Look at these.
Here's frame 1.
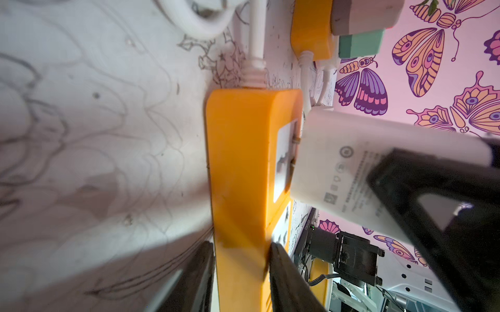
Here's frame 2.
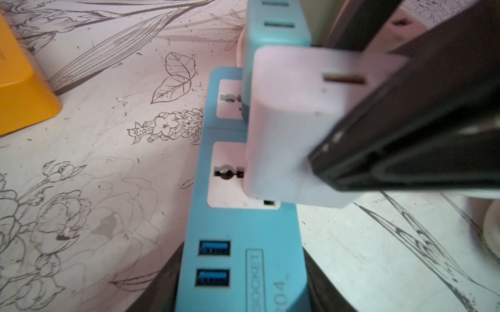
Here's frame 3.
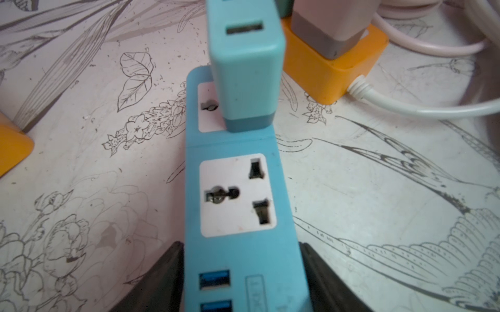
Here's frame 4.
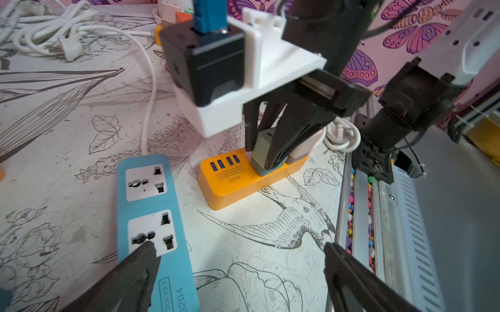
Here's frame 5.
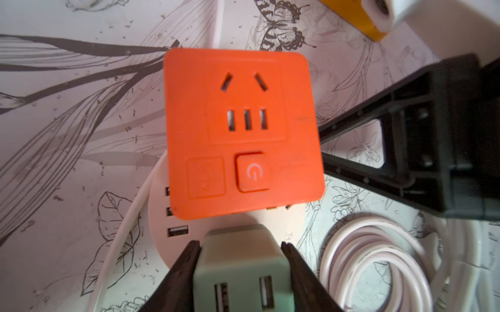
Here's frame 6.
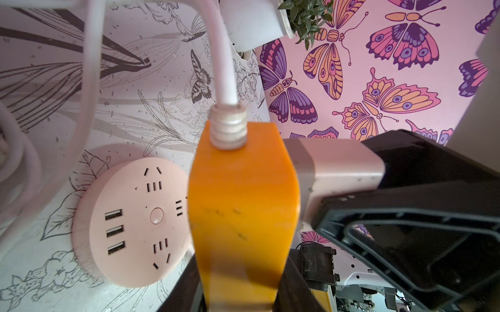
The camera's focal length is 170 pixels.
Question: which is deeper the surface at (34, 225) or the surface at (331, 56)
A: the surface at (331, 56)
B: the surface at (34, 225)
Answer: A

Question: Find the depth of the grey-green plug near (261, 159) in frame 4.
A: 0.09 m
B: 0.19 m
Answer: B

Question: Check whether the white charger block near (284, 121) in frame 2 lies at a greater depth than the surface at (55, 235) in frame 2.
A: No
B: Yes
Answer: A

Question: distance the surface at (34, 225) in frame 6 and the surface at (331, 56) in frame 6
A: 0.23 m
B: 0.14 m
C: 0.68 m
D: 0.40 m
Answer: C

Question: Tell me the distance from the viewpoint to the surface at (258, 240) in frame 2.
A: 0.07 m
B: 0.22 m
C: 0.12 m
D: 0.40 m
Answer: A

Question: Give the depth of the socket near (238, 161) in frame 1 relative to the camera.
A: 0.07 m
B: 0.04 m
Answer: A

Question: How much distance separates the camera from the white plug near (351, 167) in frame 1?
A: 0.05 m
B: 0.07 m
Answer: B

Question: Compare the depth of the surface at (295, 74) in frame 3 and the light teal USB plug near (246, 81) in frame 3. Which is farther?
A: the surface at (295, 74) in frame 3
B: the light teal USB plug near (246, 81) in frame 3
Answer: A

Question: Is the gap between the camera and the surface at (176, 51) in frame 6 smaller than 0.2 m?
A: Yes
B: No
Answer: B

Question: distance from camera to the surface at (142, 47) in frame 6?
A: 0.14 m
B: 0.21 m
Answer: B

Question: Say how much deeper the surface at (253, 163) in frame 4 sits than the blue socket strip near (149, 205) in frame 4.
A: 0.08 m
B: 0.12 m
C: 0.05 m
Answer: C

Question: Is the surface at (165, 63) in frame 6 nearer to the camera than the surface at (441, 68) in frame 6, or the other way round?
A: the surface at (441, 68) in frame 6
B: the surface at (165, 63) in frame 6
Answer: B

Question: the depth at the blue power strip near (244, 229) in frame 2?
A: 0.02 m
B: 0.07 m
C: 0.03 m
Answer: B

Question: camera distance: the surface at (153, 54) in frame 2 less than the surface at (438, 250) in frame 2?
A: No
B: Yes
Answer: A

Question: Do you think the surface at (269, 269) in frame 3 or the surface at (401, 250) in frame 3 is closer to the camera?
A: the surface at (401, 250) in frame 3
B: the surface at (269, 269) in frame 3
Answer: B

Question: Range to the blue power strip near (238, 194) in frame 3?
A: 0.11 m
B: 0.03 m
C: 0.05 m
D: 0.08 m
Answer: D

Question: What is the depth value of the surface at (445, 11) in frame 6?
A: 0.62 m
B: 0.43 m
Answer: B

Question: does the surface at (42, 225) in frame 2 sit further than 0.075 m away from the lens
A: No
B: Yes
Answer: B

